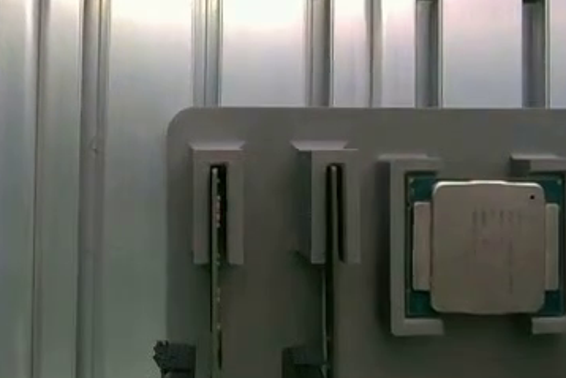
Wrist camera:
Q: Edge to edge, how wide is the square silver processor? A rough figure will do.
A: 0.04m
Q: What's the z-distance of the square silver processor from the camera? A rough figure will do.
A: 0.20m
